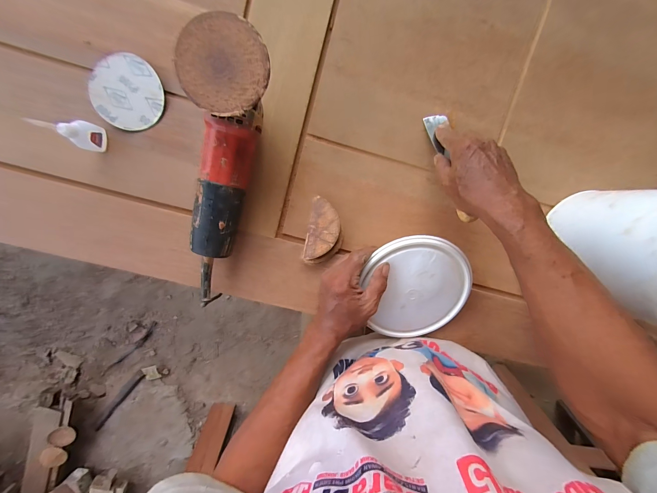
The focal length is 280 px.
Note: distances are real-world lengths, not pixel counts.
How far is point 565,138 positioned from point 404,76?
0.905ft

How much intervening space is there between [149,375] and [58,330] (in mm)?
454

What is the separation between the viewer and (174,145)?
0.417 m

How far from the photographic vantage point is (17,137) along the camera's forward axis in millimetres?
395

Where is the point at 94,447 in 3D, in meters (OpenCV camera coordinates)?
(-1.061, 0.910, 1.282)

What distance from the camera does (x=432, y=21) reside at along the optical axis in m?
0.402

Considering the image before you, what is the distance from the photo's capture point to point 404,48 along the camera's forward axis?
1.322 feet

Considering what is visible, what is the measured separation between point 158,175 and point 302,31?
29.2 centimetres

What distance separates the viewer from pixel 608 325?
25.6cm

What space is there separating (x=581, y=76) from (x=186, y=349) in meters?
1.546

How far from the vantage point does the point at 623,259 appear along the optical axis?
0.335 meters

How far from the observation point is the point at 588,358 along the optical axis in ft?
0.871

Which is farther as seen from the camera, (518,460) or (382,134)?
(382,134)

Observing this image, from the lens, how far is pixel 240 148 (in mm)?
357

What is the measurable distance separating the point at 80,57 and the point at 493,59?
580 millimetres

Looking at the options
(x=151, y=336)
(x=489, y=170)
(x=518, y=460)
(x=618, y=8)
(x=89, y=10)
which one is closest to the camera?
(x=518, y=460)

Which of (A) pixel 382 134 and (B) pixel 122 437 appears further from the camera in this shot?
(B) pixel 122 437

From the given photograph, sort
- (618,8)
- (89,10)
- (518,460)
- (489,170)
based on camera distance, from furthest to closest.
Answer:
1. (618,8)
2. (89,10)
3. (489,170)
4. (518,460)

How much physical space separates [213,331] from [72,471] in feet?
2.746

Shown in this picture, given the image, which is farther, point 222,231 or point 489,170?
point 222,231

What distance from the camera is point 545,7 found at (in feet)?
1.351

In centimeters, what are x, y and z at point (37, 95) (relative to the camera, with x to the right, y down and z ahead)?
(-40.3, -21.0, 39.1)

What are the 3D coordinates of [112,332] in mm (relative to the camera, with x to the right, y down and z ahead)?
(-940, 375, 1233)
